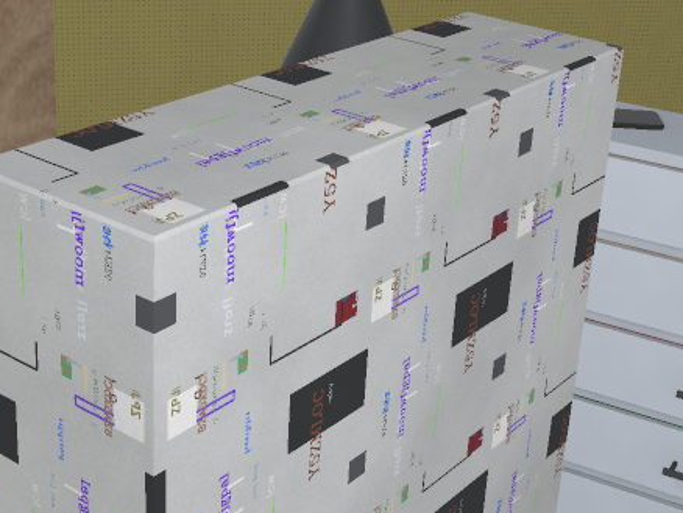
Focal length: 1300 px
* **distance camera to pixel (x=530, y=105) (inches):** 12.8
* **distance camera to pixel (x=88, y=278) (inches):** 9.4
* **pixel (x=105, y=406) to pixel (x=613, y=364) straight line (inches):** 68.1
